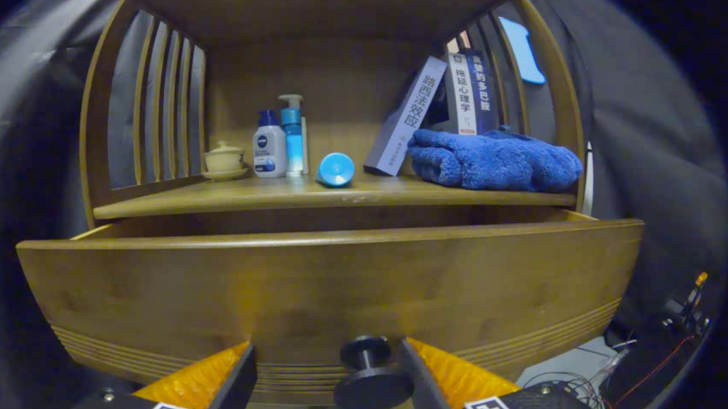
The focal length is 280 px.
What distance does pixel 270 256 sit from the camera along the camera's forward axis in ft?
0.393

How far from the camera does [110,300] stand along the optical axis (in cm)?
10.6

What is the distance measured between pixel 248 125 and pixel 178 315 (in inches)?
20.16

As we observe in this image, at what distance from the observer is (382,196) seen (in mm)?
229

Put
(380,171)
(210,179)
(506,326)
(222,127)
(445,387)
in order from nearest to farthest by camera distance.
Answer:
1. (445,387)
2. (506,326)
3. (380,171)
4. (210,179)
5. (222,127)

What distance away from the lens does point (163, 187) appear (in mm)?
340

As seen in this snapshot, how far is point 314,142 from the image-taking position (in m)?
0.558

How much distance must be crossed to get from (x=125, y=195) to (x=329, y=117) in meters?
0.417

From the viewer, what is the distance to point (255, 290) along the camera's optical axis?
0.121 metres

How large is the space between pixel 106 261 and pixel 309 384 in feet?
0.482

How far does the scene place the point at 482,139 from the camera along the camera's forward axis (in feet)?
0.831

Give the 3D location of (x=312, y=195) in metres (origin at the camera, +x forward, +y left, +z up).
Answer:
(0.223, 0.041, 0.009)

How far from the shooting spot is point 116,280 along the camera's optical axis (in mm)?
106

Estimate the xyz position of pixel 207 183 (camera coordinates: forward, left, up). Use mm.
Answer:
(425, 262, 48)

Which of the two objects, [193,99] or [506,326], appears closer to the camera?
[506,326]

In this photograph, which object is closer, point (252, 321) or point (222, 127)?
point (252, 321)

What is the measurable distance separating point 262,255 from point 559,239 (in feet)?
0.569

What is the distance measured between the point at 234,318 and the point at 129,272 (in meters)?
0.068

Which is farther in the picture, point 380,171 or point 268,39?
point 268,39

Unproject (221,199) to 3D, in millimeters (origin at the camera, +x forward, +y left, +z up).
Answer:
(214, 118, 8)

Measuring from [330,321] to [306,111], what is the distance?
20.41 inches

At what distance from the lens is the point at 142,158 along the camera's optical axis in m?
0.293

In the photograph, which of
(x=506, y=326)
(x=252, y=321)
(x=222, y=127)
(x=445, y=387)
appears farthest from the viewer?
(x=222, y=127)
